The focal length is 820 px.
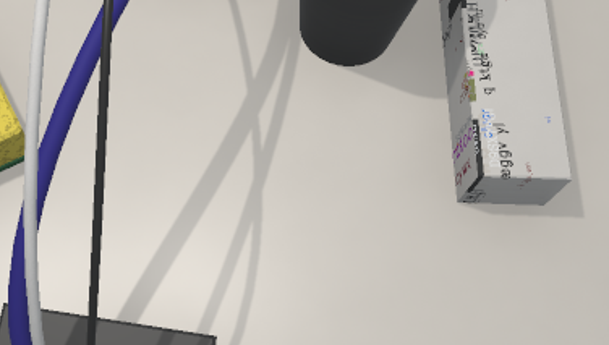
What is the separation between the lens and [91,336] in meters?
0.323

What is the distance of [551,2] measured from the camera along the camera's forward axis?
54.4cm

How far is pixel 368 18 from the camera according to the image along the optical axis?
0.452 m

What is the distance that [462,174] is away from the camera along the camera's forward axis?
47.4 centimetres

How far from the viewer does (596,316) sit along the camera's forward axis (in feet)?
1.527

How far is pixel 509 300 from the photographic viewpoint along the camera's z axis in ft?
1.519

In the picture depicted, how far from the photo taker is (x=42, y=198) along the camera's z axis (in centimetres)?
33.1
